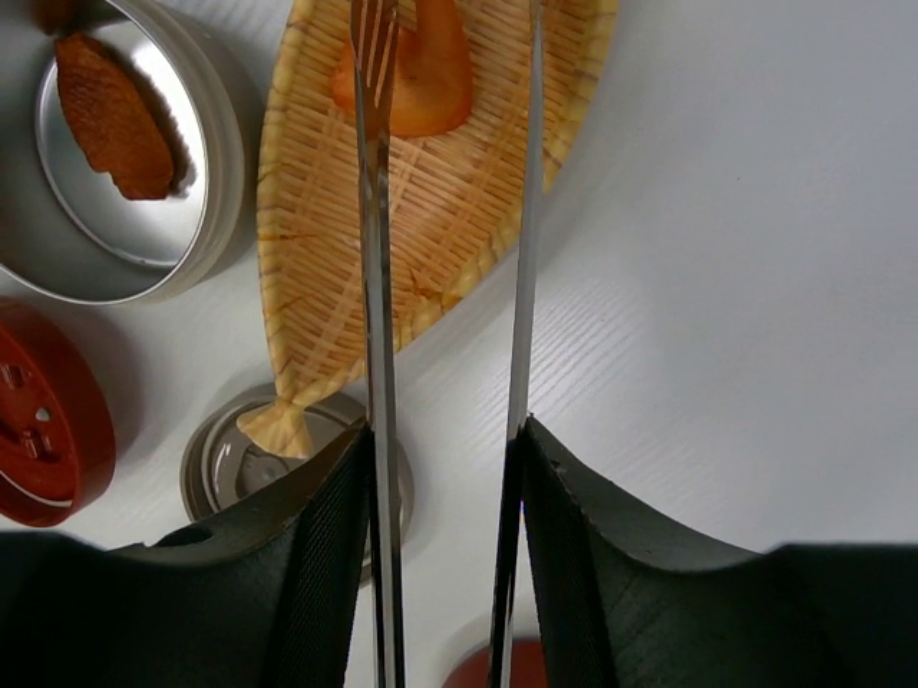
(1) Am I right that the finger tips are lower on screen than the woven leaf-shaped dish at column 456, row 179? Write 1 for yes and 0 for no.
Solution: 1
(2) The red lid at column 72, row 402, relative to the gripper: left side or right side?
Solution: Left
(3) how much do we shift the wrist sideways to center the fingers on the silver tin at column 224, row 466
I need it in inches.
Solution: 4.6 inches to the left
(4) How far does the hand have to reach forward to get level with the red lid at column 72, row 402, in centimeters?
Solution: 5.9 centimeters
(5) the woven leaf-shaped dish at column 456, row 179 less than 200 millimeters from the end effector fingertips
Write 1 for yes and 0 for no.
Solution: 1
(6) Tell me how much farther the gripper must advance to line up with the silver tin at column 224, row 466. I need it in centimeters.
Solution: 5.8 centimeters
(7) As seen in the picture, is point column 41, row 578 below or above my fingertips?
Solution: Below
